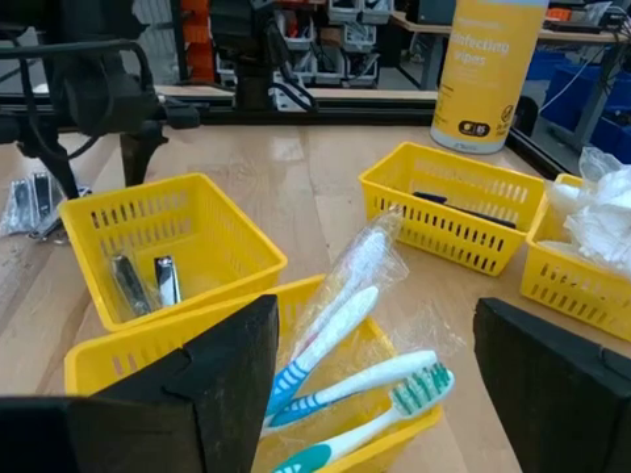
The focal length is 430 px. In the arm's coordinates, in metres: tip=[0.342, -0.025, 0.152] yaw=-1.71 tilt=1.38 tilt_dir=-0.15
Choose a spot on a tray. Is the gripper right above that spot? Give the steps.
Tray: at (205, 230)
Going straight down, the gripper lands: below the image
Gap right in the image ≈ -0.112 m
Gap up in the image ≈ 0.233 m
Image right, in the arm's axes = (cos(yaw), sin(yaw)) = (cos(-1.71), sin(-1.71)) = (-0.139, -0.990)
Image up, in the arm's axes = (-sin(yaw), cos(yaw)) = (0.990, -0.139)
Move = gap right × image right + gap up × image up = -0.112 × (-0.139, -0.990) + 0.233 × (0.990, -0.139) = (0.246, 0.078) m
Goal = tip + move = (0.342, -0.025) + (0.246, 0.078) = (0.588, 0.053) m
Length of the move = √(0.246² + 0.078²) = 0.258 m
Lined up (within 0.02 m)? 0.258 ≥ 0.02, so no
